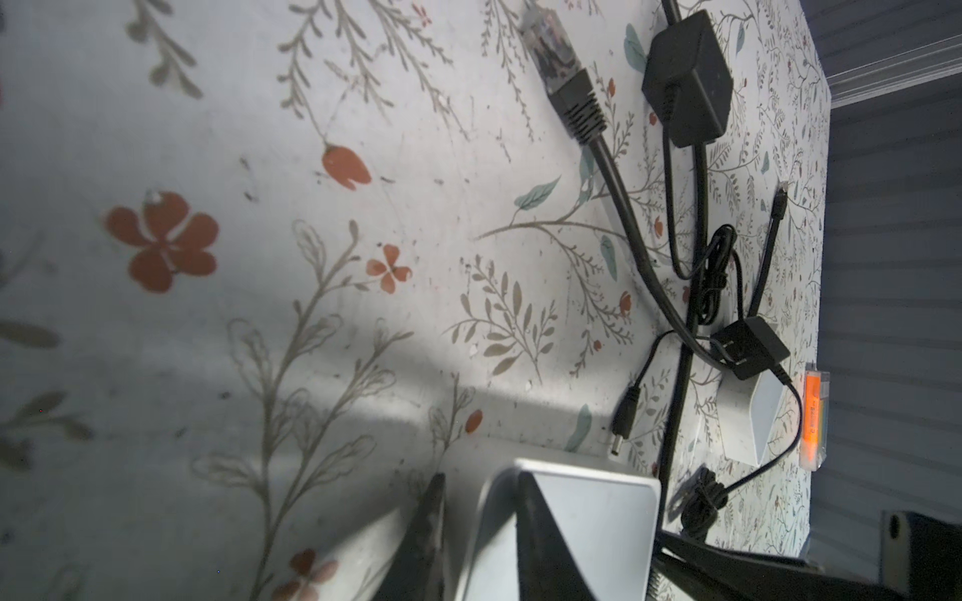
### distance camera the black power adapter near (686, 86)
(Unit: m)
0.166

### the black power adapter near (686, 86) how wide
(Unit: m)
0.046

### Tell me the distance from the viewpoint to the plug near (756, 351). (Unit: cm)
23.3

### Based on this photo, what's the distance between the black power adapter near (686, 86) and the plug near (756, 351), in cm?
17.2

